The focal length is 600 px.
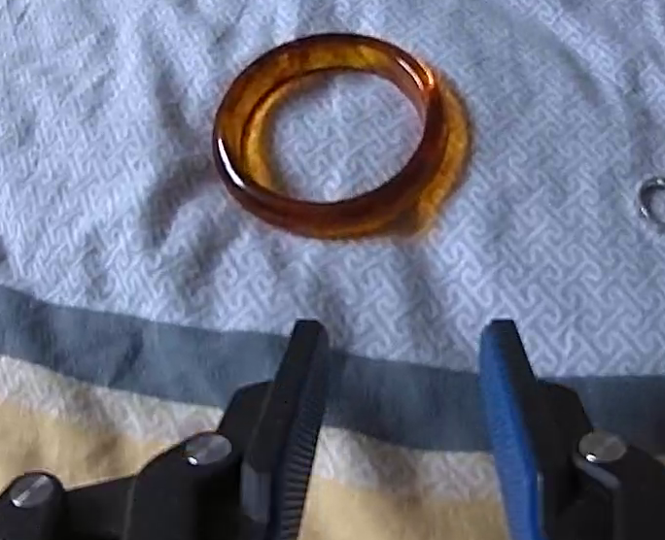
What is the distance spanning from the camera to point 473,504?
140 mm

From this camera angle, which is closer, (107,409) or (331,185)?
(107,409)

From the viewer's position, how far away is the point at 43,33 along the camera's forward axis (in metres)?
0.23

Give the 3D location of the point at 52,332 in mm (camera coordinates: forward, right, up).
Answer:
(172, -88, -22)

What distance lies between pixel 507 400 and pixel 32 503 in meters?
0.07

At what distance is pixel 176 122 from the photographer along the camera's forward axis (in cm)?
19.9

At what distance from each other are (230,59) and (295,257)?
0.285 feet

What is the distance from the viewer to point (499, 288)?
16.5 centimetres

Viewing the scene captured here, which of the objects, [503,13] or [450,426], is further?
[503,13]

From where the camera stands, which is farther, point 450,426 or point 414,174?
point 414,174

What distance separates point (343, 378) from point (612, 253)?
0.09 m

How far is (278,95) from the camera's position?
20.1 centimetres

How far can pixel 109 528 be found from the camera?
7.5 centimetres

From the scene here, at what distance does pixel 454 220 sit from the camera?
175 millimetres

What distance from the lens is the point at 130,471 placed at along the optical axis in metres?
0.15

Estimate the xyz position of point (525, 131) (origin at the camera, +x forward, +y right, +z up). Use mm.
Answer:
(185, 63, 45)

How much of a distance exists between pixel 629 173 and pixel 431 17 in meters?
0.10
